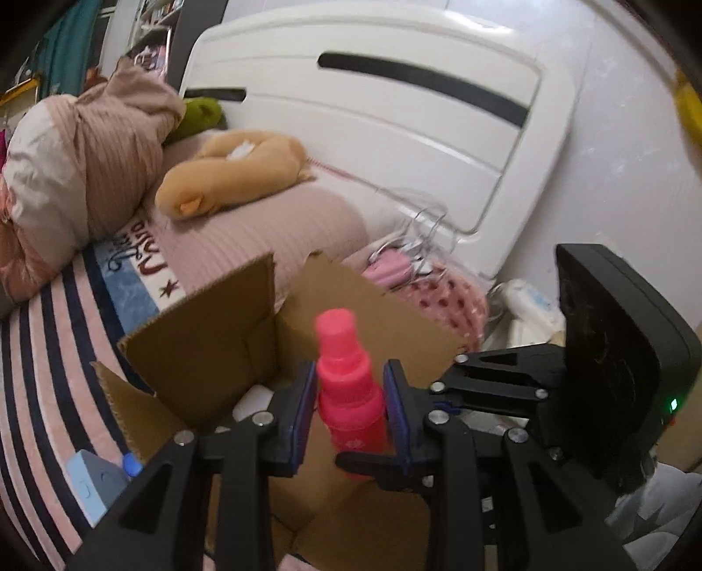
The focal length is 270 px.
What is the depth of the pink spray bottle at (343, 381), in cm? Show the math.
Actual span ≈ 2.1 cm
Edge pixels: (319, 383), (373, 380)
Apparent span = √((373 - 319)² + (383 - 380)²) = 54 px
Distance = focal length × actual span / apparent span = 270 × 2.1 / 54 = 10.5 cm
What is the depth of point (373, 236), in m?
0.453
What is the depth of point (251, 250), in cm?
34.0
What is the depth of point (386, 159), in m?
0.546
